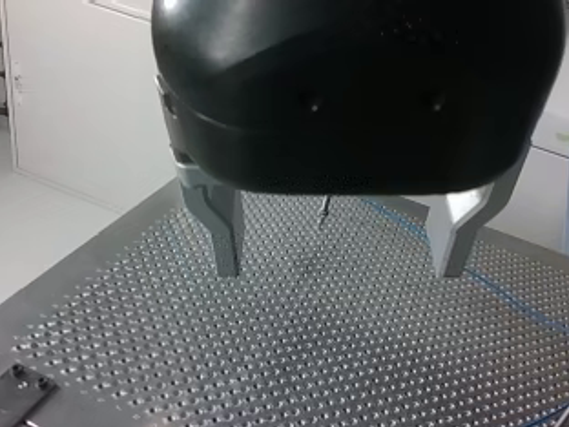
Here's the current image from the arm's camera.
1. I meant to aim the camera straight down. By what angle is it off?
about 59 degrees
